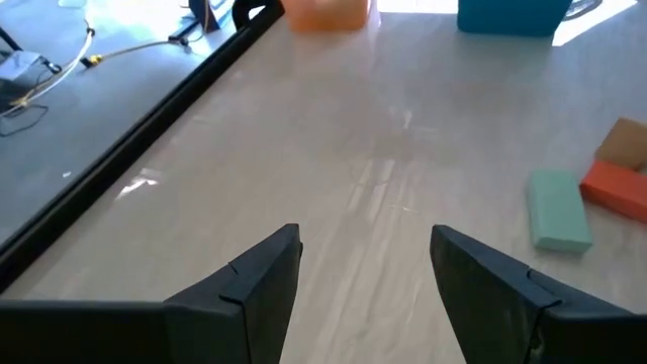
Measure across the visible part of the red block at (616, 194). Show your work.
Real size: about 3.1 cm
Edge pixels: (611, 209), (626, 169)
Size in pixels = sqrt((626 - 611)^2 + (209 - 169)^2) = 43 px
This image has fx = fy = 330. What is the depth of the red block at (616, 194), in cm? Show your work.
Distance from the camera = focal length * real size / size in pixels = 330 * 3.1 / 43 = 23.8 cm
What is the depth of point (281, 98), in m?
0.38
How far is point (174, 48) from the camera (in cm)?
252.4
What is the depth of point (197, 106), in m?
0.40
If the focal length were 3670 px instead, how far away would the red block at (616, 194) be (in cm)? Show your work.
Distance from the camera = focal length * real size / size in pixels = 3670 * 3.1 / 43 = 264.6 cm
